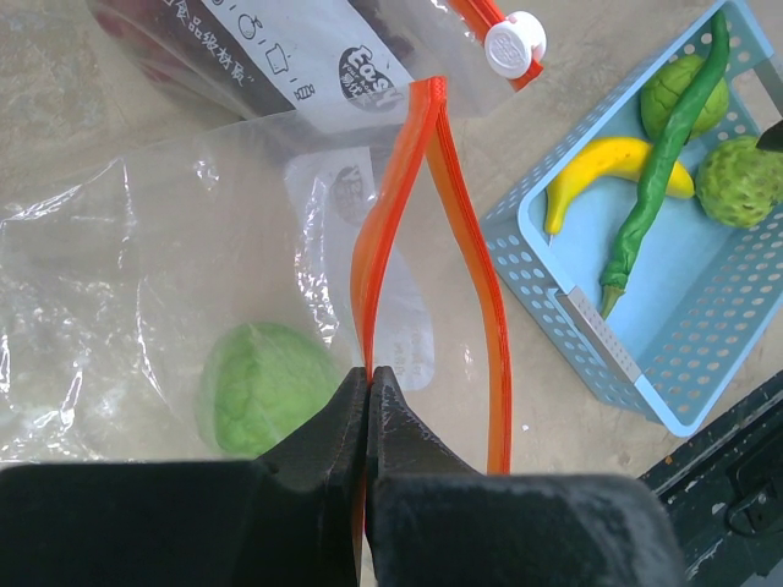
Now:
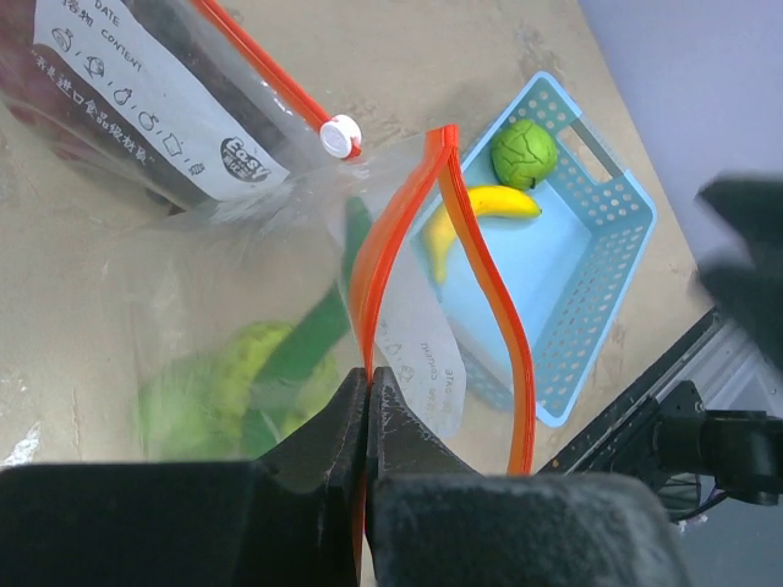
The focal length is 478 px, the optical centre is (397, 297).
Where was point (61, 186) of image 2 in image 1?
[151, 113]
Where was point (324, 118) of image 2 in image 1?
[494, 16]
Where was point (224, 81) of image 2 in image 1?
out of view
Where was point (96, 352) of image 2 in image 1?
[183, 301]
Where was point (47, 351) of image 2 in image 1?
[134, 297]
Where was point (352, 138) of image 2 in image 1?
[534, 49]
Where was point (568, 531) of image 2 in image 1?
on the gripper
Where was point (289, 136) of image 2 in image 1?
[437, 44]
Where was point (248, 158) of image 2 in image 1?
[376, 76]
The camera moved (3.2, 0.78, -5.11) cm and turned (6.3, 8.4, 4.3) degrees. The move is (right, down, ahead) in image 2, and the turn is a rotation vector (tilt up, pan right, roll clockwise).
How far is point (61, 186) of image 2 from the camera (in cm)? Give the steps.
Same point in image 1: (151, 113)
Lens distortion: small
Without the rotation = (151, 113) rotated by (-6.3, -8.4, -4.3) degrees = (53, 179)
Parallax in x = 53 - 61 = -8 px, too small to triangulate
Estimated depth ≈ 33.2 cm
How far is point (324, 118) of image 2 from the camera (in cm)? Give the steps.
Same point in image 1: (494, 16)
Lens distortion: small
Without the rotation = (494, 16) rotated by (-6.3, -8.4, -4.3) degrees = (401, 83)
Parallax in x = 401 - 324 = 77 px
Pixels from centre = 401 - 397 = 4 px
Depth = (focal length × move right - pixels from centre × move ahead) / parallax = (478 × 3.2 - 4 × (-5.11)) / 77 = (1529.6 - (-20.44)) / 77 = 1550.04 / 77 = 20.1 cm
